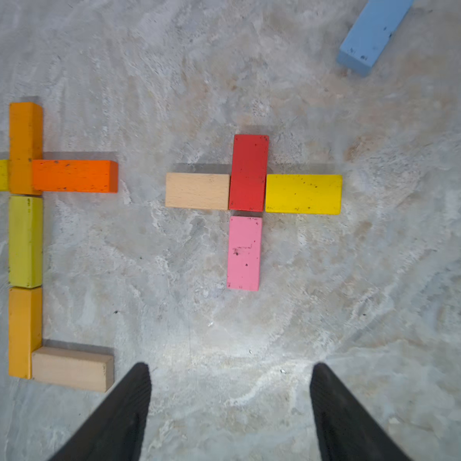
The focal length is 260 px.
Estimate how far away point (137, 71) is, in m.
0.251
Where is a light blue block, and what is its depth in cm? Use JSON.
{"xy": [372, 35], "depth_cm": 20.0}
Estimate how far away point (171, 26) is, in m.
0.243
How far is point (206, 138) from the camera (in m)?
0.242
